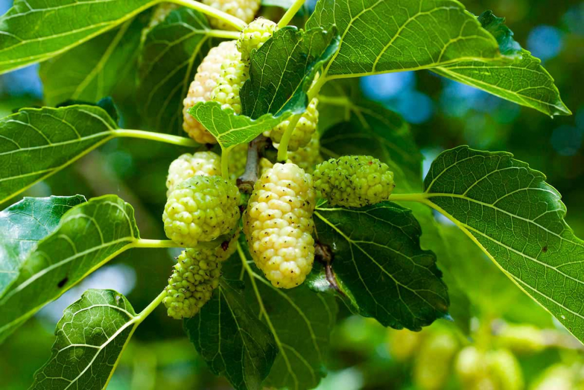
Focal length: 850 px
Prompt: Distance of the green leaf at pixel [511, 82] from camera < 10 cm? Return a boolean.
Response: False

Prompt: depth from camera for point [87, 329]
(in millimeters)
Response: 178 mm

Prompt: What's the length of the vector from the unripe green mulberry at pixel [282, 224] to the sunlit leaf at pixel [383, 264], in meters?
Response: 0.033 m

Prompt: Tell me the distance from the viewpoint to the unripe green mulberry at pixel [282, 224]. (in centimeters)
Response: 16.6 cm

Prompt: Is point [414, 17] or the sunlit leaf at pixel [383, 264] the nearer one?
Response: Point [414, 17]

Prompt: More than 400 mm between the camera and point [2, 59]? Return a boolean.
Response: False

